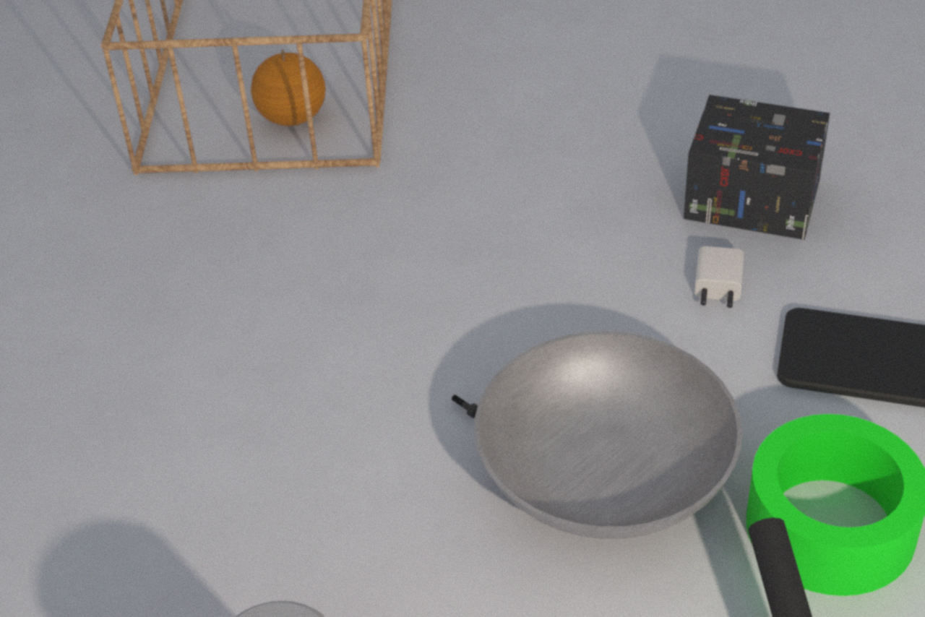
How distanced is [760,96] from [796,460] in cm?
43.4

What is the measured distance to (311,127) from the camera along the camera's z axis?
121.0 cm

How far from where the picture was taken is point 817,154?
1.12 meters

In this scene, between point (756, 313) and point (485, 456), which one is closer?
point (485, 456)

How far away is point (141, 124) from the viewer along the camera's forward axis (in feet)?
4.17

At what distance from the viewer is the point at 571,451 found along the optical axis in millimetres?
1001

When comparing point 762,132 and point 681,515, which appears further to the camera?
point 762,132

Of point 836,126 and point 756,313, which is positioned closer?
point 756,313

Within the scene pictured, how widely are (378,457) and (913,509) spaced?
1.136 feet

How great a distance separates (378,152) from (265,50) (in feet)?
0.66

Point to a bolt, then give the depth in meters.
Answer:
(466,405), 1.031 meters

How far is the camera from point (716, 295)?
110.3 centimetres

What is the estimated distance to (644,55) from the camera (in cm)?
133.8

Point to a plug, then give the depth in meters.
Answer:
[719,274], 1.098 meters

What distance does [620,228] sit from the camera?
1.17m

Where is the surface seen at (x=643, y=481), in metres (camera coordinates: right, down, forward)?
(0.118, 0.113, 0.979)

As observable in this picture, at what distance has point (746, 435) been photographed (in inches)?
39.75

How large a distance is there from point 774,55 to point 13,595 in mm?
791

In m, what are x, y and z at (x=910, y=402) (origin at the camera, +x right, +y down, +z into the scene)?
(0.304, 0.064, 1.018)
